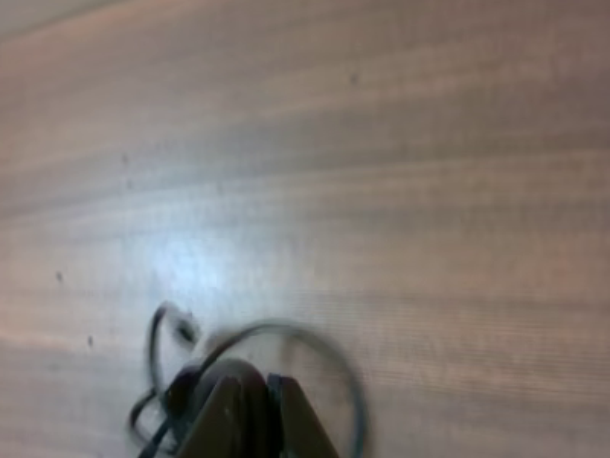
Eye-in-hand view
Which one is more distant from the lens: the point at (127, 3) or the point at (189, 322)? Answer in a sentence.

That's the point at (127, 3).

What is the depth value of the point at (365, 26) (centimeters)? Tell me briefly.

Close to 40.6 cm.

Camera-to-point at (433, 78) range (centimeters)? Answer in a sentence.

I'd say 37.2 cm.

